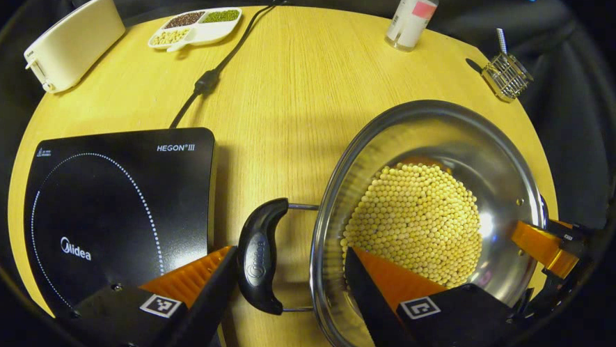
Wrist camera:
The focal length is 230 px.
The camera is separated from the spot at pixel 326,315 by 102 mm.
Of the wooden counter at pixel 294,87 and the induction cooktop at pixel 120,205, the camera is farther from the wooden counter.
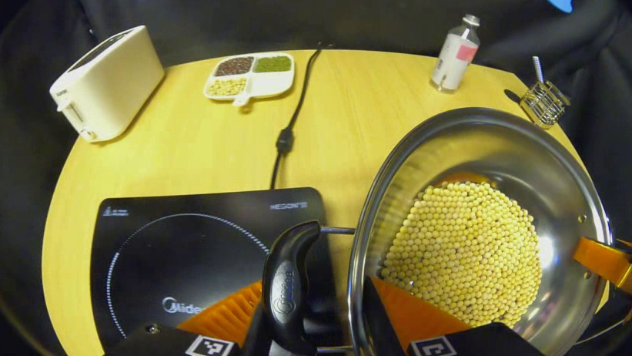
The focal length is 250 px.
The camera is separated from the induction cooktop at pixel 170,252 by 190 mm.
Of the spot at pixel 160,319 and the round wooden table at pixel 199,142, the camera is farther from the round wooden table at pixel 199,142.
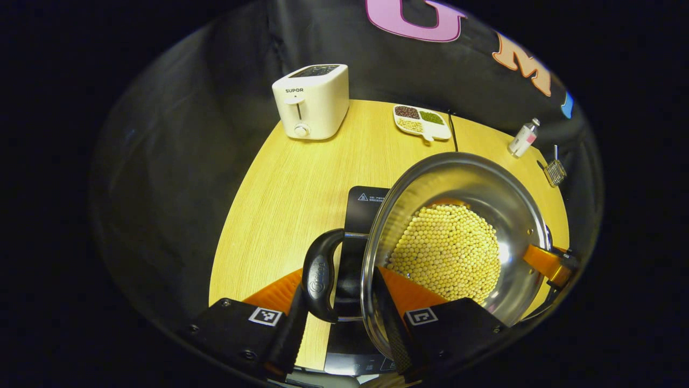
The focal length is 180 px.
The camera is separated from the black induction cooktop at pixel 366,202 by 230 mm.
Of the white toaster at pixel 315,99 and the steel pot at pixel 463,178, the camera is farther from the white toaster.
